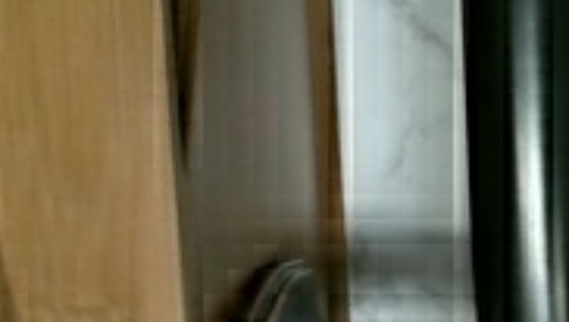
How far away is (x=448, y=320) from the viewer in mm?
253

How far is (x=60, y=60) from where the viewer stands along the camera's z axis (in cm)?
12.9

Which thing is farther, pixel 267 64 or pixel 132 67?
pixel 267 64

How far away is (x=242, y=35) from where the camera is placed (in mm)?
169

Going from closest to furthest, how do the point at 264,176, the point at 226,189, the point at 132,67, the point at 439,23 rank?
the point at 132,67, the point at 226,189, the point at 264,176, the point at 439,23

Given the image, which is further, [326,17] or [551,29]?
[326,17]

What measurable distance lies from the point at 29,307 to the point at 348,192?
130 millimetres

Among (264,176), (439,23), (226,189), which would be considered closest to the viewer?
(226,189)

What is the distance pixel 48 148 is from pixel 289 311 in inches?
2.39

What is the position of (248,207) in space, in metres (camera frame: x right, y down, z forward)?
(-0.006, 0.008, 0.171)

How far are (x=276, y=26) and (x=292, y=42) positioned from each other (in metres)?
0.017

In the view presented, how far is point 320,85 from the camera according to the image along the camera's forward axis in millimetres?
239

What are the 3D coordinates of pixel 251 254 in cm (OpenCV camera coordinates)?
(-0.6, 1.6, 17.2)

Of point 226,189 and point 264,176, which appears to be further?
point 264,176

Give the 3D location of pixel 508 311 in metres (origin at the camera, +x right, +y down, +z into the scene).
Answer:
(0.039, 0.026, 0.166)

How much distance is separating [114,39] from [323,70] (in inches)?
4.80

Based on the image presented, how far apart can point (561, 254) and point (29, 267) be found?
86mm

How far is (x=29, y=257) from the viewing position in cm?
13.3

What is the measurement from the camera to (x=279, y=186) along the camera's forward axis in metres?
0.193

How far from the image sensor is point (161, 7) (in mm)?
126

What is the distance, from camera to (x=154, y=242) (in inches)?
5.13

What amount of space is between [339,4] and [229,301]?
0.367 feet

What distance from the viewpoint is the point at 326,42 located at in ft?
0.811
